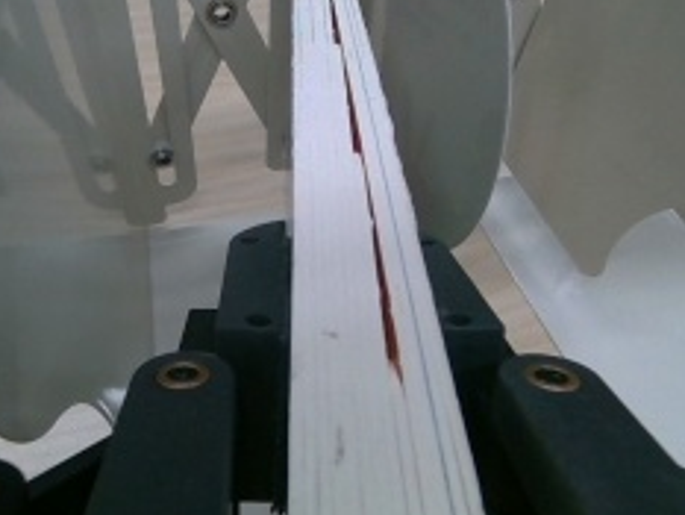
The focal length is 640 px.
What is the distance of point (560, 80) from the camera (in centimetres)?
23.0

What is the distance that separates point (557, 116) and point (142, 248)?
16.0cm

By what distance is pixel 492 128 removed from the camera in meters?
0.119

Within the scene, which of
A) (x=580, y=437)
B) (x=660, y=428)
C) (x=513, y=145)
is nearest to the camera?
(x=580, y=437)

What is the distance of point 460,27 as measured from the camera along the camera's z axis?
12.5 centimetres

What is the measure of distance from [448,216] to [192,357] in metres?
0.079

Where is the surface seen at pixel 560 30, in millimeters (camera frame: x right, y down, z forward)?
(73, -77, 223)

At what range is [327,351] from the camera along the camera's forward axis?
7.5cm

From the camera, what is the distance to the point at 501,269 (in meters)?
0.263

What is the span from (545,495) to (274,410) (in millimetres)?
33

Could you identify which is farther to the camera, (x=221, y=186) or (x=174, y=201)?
(x=221, y=186)

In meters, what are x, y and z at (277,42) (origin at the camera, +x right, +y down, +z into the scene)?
(-0.021, -0.069, 0.204)

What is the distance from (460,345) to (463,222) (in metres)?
0.052

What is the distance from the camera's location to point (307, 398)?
70mm

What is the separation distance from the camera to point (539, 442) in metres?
0.067

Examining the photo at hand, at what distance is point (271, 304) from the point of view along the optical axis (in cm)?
8.8

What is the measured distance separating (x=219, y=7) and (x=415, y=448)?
0.531 ft

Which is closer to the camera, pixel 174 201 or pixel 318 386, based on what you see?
pixel 318 386

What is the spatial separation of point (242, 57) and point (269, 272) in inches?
5.05

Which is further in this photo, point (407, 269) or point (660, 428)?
point (660, 428)

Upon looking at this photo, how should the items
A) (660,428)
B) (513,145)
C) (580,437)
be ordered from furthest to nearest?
(513,145), (660,428), (580,437)

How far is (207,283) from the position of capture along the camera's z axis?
0.241 metres

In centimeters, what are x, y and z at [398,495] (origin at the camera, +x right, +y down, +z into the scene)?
(0.5, 2.3, 6.3)
